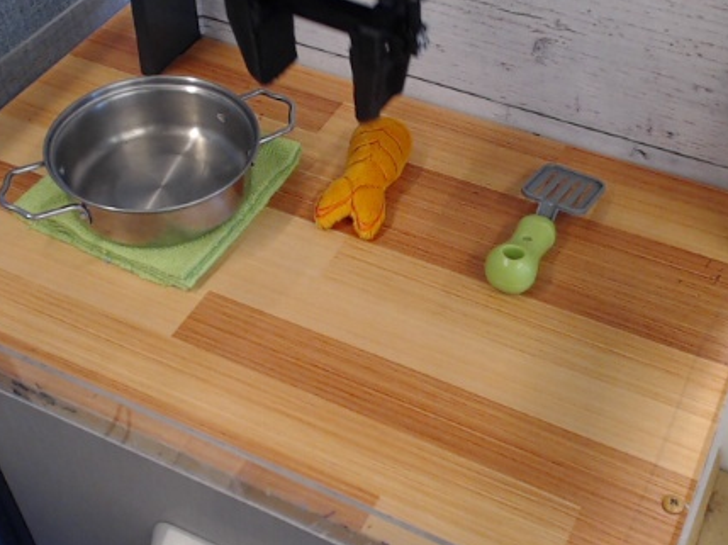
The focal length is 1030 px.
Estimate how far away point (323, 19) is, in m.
0.427
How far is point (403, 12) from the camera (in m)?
0.404
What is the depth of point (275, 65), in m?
0.469
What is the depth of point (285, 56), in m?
0.473
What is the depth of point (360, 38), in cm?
40.9
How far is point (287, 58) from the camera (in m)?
0.475
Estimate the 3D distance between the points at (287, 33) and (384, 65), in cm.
7.2
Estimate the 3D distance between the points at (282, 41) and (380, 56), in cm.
7.3
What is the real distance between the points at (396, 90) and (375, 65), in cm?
3.8
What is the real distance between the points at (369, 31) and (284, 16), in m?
0.070
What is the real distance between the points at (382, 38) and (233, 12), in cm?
7.5
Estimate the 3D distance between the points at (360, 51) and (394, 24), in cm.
1.7
